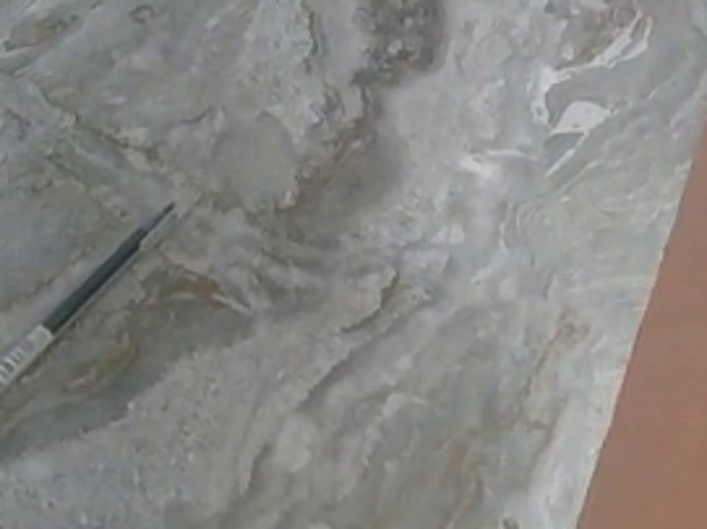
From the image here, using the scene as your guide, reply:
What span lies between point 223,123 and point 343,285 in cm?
11.1

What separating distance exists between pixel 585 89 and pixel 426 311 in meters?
0.17

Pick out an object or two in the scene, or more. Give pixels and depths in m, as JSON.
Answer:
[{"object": "pen", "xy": [56, 329], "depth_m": 0.424}]

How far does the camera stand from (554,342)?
439 mm

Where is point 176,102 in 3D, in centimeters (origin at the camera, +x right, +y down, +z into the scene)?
(-8.5, -7.9, 51.1)

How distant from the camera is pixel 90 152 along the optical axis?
1.598 ft

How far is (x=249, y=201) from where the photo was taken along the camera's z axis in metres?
0.47

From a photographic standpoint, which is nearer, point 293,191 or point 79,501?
point 79,501

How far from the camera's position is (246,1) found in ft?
1.84

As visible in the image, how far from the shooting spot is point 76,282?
444 mm

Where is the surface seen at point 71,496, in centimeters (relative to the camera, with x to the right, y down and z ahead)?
(-10.0, 8.3, 38.7)

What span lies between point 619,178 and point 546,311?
0.312 ft

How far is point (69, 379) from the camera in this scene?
1.364ft

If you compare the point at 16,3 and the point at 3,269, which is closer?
the point at 3,269

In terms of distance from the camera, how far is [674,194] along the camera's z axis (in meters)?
0.50

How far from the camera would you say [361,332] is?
437mm

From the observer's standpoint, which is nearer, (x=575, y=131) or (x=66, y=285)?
(x=66, y=285)

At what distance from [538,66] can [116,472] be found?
0.30 m
